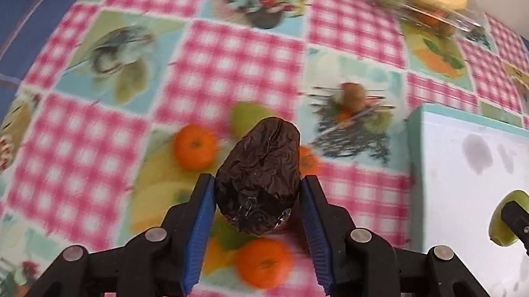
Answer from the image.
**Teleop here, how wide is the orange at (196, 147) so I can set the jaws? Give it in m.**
0.036 metres

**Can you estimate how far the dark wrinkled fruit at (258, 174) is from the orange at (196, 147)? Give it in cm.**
9.6 centimetres

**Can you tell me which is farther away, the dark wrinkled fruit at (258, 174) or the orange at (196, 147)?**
the orange

